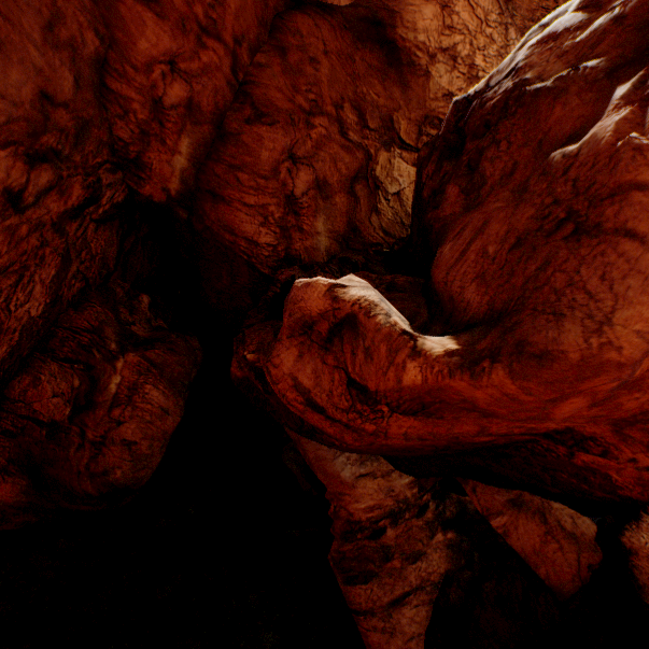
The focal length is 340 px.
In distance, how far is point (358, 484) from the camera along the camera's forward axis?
11372 mm

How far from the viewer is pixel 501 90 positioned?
6295 mm

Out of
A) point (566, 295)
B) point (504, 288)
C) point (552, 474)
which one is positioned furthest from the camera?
point (552, 474)

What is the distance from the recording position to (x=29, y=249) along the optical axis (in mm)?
10375

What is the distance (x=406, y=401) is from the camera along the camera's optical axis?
5.52 metres

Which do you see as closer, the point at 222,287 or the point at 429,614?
the point at 429,614

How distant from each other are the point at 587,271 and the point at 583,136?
2.26 metres

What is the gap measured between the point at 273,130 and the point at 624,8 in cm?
986

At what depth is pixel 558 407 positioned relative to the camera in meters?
4.43

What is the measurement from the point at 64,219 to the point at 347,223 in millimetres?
9635

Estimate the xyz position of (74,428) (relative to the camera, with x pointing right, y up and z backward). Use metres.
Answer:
(-8.32, -3.47, -11.73)

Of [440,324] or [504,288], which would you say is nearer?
[504,288]

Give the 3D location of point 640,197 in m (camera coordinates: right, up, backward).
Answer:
(3.32, 1.33, -3.52)

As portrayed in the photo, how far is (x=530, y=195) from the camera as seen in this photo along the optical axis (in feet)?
15.6

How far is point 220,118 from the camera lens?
12.8 m

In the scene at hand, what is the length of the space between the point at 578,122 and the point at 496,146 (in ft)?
4.13

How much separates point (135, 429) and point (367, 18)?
16.9 m

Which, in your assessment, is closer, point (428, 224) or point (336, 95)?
point (428, 224)

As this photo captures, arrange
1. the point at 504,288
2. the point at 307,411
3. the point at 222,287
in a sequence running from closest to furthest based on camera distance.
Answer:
the point at 504,288 → the point at 307,411 → the point at 222,287

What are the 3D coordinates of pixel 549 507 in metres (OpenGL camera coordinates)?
(6.53, -5.29, -9.93)

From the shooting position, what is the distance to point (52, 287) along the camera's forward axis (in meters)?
11.6

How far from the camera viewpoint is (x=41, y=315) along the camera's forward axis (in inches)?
457

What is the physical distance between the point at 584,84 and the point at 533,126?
76 centimetres
